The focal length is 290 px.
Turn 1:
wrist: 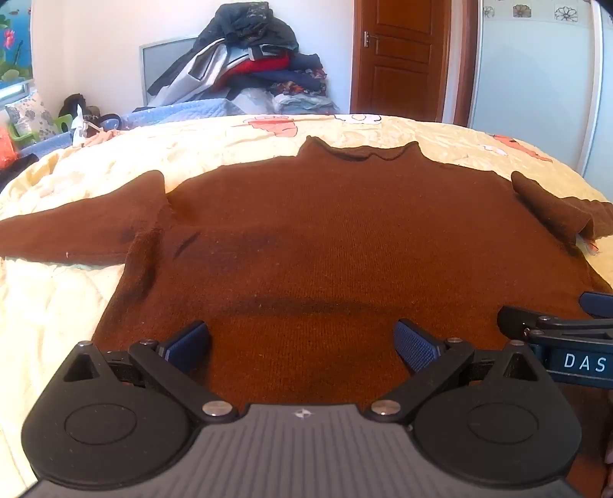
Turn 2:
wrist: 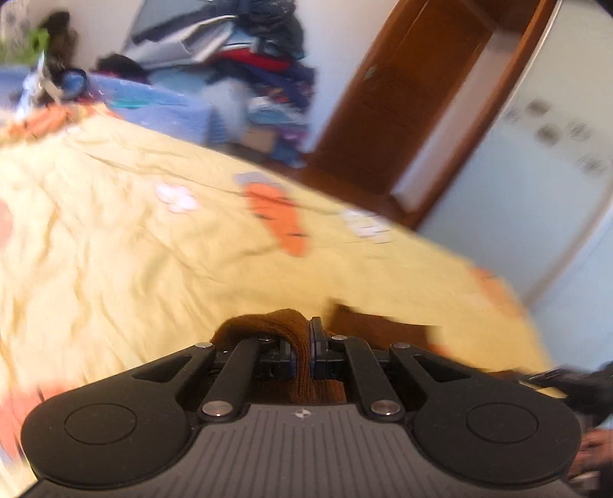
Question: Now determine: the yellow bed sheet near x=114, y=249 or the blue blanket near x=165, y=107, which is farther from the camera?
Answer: blue blanket

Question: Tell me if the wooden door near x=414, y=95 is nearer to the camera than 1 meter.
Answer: no

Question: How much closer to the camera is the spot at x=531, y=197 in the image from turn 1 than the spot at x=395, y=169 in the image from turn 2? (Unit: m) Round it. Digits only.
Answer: 2.3

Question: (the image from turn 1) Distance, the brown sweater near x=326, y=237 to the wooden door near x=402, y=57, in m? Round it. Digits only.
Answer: 2.6

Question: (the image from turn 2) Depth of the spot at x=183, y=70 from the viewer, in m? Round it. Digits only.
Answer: 1.3

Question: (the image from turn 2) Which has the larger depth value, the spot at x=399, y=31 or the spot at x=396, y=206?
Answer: spot at x=396, y=206

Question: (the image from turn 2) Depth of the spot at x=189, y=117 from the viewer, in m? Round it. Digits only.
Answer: 0.6

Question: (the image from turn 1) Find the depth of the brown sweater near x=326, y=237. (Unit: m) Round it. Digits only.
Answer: 0.2

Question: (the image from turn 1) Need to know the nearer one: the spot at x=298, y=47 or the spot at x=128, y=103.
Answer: spot at x=298, y=47

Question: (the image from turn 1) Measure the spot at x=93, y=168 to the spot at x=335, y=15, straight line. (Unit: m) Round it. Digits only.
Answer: 2.3

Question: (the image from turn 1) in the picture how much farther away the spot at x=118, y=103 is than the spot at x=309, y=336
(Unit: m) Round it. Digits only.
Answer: 1.8

